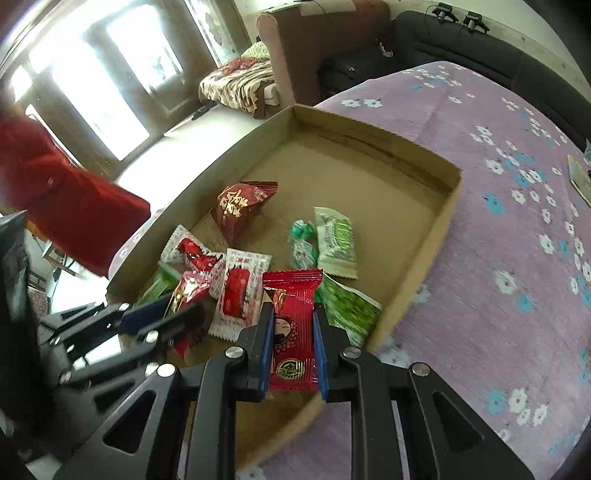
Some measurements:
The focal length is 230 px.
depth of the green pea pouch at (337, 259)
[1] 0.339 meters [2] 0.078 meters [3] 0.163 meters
[3] 0.163 meters
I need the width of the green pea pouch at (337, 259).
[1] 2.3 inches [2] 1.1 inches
[2] 1.1 inches
